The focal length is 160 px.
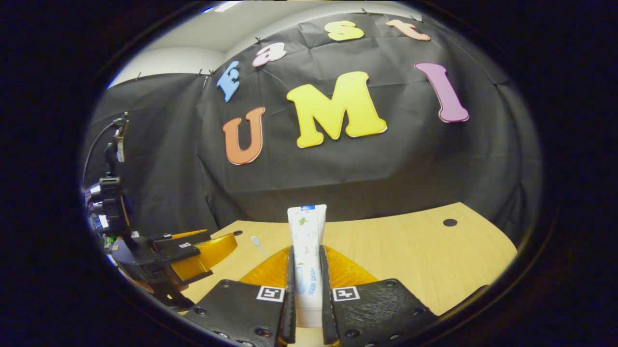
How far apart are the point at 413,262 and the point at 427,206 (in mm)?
314

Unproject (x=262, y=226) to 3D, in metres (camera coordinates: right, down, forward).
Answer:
(-0.229, 0.260, 0.672)

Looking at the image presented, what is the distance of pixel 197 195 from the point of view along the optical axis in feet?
2.813

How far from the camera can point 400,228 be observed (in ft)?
1.388

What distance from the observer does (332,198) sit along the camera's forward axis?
0.588 meters

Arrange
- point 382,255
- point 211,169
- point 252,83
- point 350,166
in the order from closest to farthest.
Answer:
point 382,255, point 350,166, point 252,83, point 211,169

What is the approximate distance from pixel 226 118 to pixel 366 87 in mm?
841

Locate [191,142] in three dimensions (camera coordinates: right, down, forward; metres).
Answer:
(-0.907, -0.305, 0.885)

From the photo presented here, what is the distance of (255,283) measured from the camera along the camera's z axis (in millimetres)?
69

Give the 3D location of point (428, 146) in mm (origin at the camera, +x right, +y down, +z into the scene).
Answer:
(406, -124, 414)

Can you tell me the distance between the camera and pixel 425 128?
404mm

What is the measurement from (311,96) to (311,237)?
0.655 meters

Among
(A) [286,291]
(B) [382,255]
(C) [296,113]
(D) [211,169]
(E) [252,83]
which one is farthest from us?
(D) [211,169]

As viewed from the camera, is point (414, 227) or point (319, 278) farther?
point (414, 227)

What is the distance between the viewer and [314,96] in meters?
0.588

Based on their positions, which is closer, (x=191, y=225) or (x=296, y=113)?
(x=296, y=113)

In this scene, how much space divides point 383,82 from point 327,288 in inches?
27.17

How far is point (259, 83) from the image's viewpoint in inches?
27.90

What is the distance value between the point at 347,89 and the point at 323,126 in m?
0.210

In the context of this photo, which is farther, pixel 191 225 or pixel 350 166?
pixel 191 225

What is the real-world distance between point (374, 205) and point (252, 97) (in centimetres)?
88.7

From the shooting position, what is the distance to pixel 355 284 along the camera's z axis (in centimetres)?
6.9

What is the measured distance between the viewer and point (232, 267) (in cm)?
35.7
